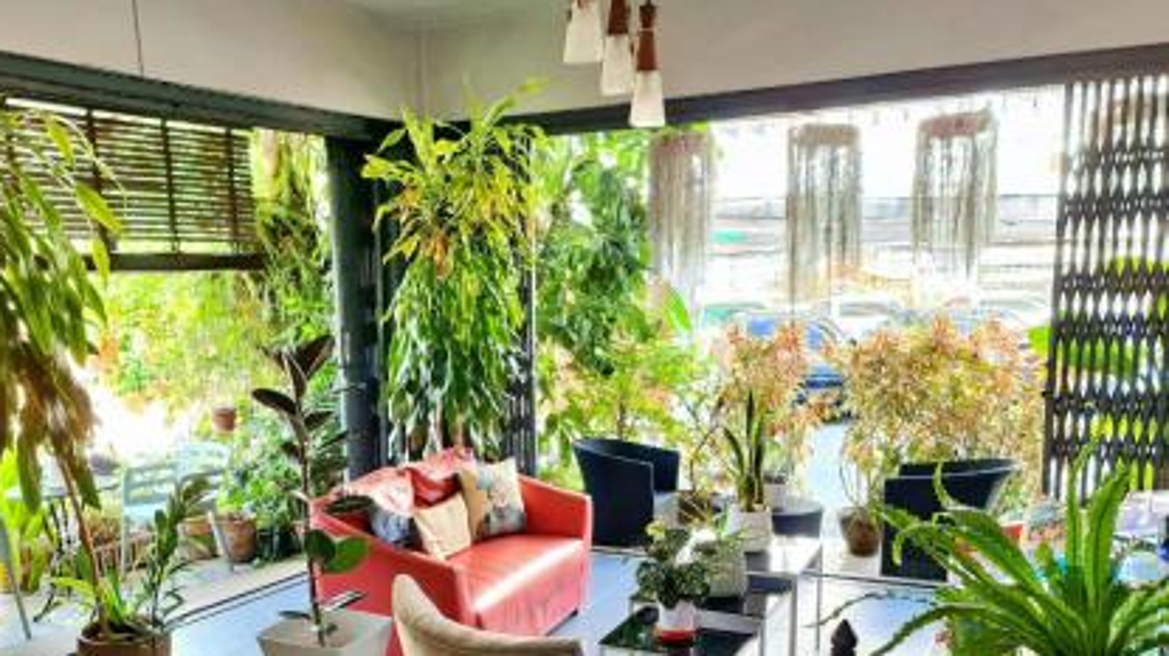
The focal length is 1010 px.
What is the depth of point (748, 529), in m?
4.449
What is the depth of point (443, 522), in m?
4.859
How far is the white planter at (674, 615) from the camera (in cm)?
363.7
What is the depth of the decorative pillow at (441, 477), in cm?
510.0
